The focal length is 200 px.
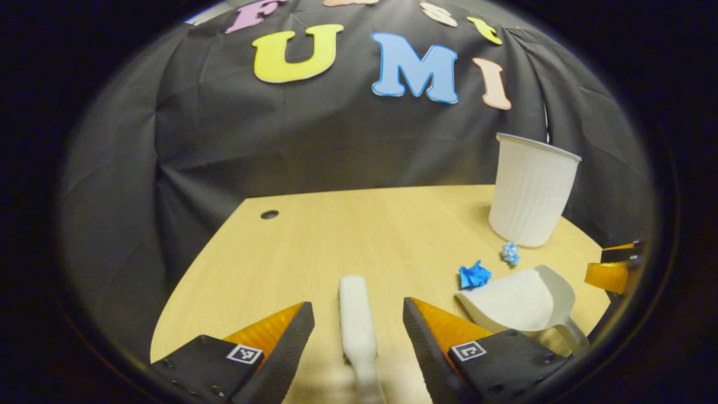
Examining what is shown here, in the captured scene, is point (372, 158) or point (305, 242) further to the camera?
point (372, 158)

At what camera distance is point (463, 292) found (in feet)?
0.81

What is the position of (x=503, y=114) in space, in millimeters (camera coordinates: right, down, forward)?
(585, -415, 568)

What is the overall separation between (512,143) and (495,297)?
360 mm

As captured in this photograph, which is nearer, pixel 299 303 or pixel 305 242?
pixel 299 303

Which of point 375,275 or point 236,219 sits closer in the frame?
point 375,275

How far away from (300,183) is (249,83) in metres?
0.43

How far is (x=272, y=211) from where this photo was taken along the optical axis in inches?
23.06

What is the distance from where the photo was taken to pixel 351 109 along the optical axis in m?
0.54

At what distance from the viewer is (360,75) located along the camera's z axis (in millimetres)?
474

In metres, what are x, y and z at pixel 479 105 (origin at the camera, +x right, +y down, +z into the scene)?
(0.440, -0.408, 0.547)

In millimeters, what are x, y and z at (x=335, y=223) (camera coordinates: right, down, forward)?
(-62, 63, 513)

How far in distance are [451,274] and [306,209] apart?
455 millimetres

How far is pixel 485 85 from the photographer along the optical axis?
0.49 m

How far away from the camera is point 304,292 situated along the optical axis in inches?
11.37

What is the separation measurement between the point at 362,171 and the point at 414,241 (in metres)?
0.35

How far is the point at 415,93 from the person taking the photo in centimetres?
53.2

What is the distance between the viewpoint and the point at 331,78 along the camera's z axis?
470 mm

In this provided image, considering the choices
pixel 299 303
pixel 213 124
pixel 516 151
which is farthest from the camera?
pixel 213 124

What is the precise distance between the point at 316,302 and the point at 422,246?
0.26m

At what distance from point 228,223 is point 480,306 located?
0.67 m

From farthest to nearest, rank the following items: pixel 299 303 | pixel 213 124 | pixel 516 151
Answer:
pixel 213 124 → pixel 516 151 → pixel 299 303

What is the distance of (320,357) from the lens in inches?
6.73
